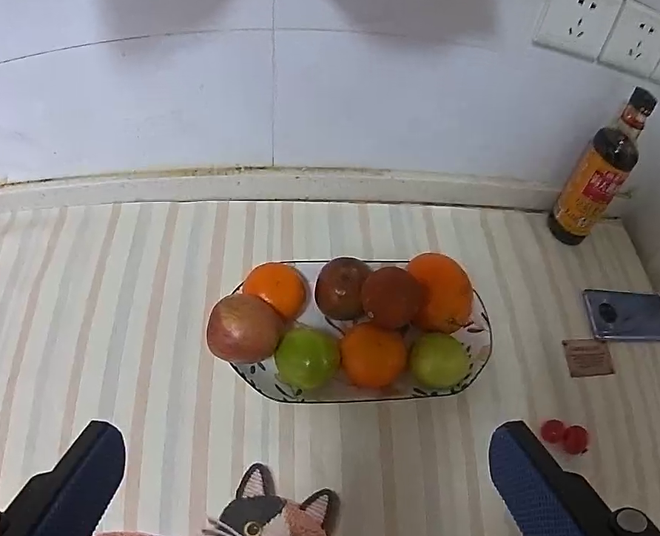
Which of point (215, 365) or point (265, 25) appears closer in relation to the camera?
point (265, 25)

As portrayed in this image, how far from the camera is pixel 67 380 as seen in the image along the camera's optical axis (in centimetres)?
40.8

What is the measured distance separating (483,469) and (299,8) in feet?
1.56

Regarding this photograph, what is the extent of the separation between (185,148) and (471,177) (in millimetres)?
363

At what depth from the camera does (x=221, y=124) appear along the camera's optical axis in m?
0.48

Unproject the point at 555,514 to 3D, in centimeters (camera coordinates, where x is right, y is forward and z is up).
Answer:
(4.6, 7.3, -4.9)

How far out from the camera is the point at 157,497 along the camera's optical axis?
35.6 cm

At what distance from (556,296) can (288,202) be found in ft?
1.19

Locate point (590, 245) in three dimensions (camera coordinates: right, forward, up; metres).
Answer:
(0.381, 0.588, 0.037)

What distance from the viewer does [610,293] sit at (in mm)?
534

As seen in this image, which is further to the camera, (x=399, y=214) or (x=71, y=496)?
(x=399, y=214)

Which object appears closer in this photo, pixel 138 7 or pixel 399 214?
pixel 138 7

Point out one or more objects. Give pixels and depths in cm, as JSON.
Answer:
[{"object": "fruit plate", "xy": [479, 364], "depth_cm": 43.7}, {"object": "striped worktop", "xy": [124, 308], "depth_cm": 46.4}, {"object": "dark red fruit", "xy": [344, 287], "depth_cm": 43.3}, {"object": "red apple", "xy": [244, 328], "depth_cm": 37.3}, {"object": "green fruit", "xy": [307, 358], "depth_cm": 39.4}, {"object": "large orange", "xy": [442, 291], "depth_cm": 42.2}]

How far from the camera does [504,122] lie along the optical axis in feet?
1.64

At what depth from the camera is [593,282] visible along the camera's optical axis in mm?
551

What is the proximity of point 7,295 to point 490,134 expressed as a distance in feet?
2.04

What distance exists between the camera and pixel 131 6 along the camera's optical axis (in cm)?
34.4

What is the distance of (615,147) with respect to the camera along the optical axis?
0.45 m
